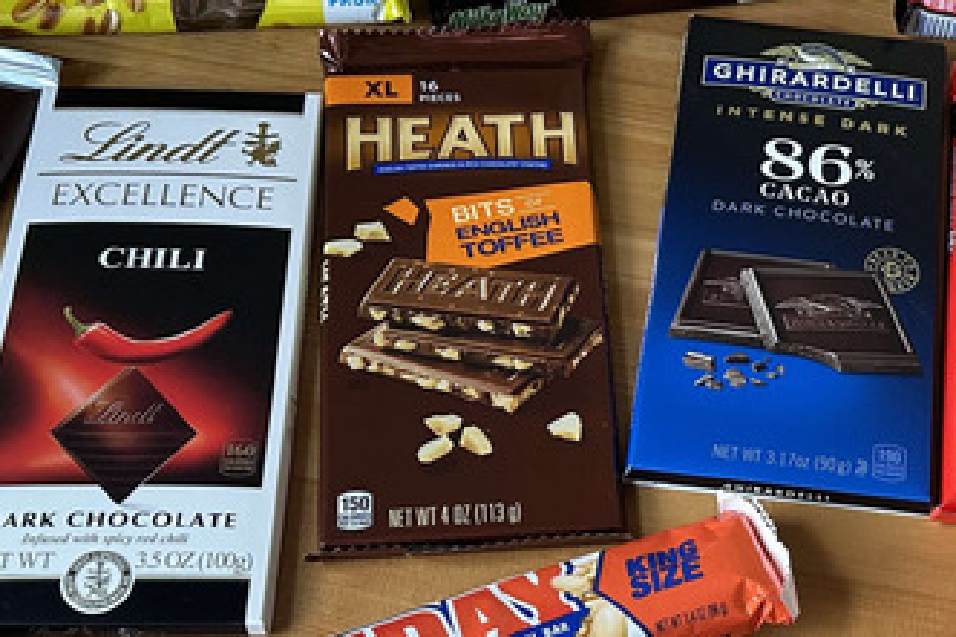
(1) Quick check: width of the blue ghirardelli wrapper seen at (799, 272) (cm)?
Solution: Around 8.2 cm, I'd say.
